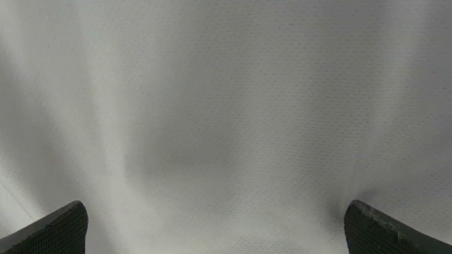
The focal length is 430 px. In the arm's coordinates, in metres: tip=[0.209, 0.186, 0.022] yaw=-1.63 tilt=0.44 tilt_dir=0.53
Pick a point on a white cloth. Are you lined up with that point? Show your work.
White cloth: pixel (212, 76)
Going straight down, the gripper lands at: (227, 188)
Error right in the picture ≈ -0.005 m
Error up in the picture ≈ 0.043 m
Picture right, in the arm's axes = (cos(yaw), sin(yaw)) = (cos(-1.63), sin(-1.63)) = (-0.059, -0.998)
Picture up, in the arm's axes = (-sin(yaw), cos(yaw)) = (0.998, -0.059)
Move = error right × picture right + error up × picture up = -0.005 × (-0.059, -0.998) + 0.043 × (0.998, -0.059) = (0.043, 0.002) m
New position = tip + move = (0.209, 0.186) + (0.043, 0.002) = (0.252, 0.188) m
Distance to move = √(0.043² + 0.002²) = 0.043 m
Lined up (within 0.02 m)? 0.043 ≥ 0.02, so no
